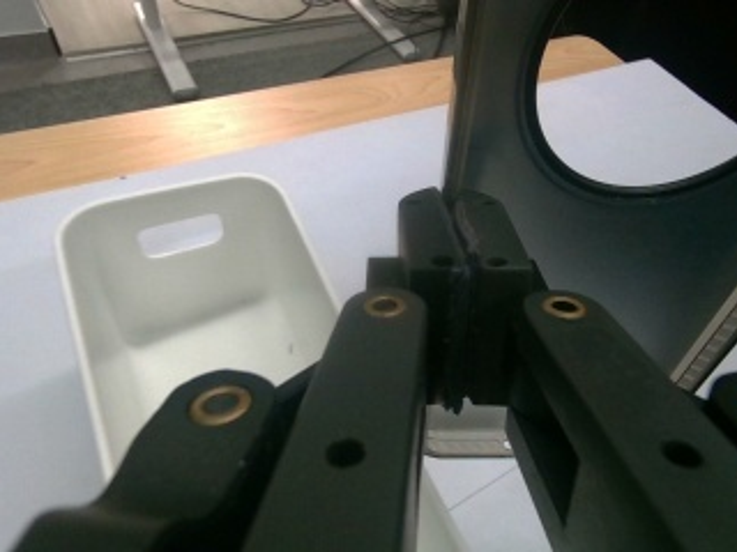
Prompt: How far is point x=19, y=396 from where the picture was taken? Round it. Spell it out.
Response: Twenty-seven centimetres

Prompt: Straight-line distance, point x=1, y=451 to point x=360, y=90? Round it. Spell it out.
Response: Forty centimetres

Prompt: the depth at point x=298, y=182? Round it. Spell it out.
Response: Thirty-eight centimetres

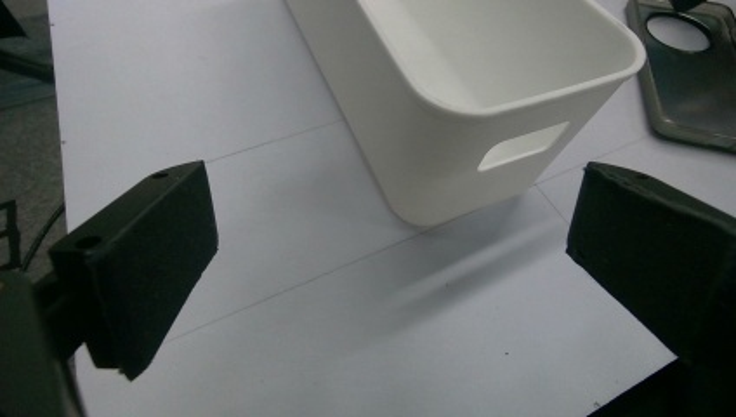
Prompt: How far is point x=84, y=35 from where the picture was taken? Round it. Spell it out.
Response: Twenty-eight centimetres

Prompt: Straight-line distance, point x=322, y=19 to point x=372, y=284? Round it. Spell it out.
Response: Fifteen centimetres

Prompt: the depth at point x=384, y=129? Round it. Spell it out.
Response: Seventeen centimetres

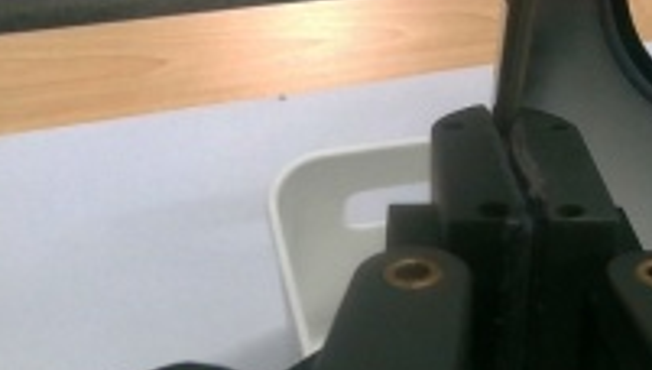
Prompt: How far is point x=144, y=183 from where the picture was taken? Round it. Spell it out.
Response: Thirty-four centimetres

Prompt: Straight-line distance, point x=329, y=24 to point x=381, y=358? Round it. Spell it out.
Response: Forty centimetres

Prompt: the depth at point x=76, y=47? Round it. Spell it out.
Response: Forty-three centimetres

